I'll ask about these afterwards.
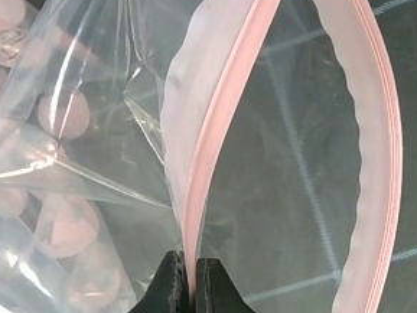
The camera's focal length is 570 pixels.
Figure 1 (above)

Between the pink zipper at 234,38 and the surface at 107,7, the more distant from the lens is the surface at 107,7.
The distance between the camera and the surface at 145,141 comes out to twenty-seven centimetres.
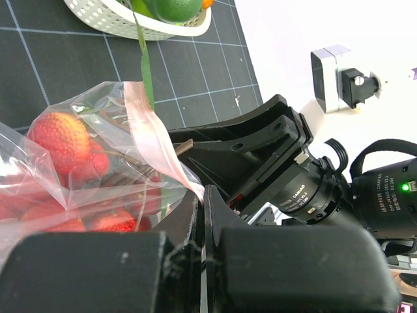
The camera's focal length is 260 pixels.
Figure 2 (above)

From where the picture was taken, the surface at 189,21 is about forty-three centimetres away.
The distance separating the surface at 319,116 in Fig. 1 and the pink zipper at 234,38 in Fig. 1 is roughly fourteen centimetres.
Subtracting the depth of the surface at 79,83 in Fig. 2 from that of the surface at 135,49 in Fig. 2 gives eight centimetres.
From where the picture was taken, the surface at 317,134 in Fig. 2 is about nineteen centimetres away.
